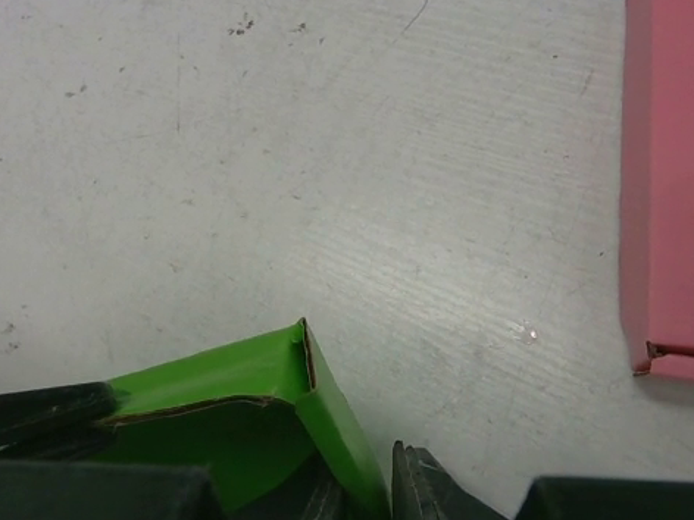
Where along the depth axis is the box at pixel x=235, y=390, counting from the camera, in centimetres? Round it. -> about 10 cm
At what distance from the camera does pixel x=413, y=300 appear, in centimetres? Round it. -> about 18 cm
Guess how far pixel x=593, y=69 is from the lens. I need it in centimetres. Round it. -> about 18 cm
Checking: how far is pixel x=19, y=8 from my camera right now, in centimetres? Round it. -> about 28 cm
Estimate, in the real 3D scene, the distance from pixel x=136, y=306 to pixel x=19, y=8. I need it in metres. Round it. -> about 0.17 m
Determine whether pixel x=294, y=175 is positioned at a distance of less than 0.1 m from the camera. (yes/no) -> no
